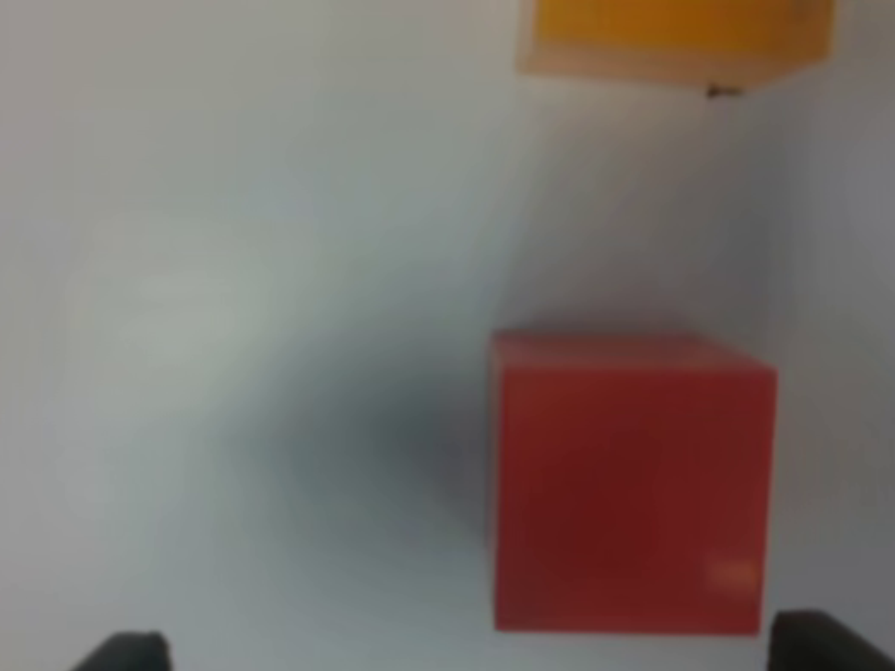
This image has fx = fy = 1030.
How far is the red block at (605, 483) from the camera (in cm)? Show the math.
Physical span ≈ 3.8 cm
Edges: (499, 481), (771, 487)
Span in pixels = √((771 − 499)² + (487 − 481)²) = 272 px
Distance = focal length × physical span ÷ span in pixels = 1030 × 3.8 ÷ 272 = 14.4 cm
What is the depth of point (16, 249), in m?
0.179
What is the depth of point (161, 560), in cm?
18.6
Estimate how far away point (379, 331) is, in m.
0.180
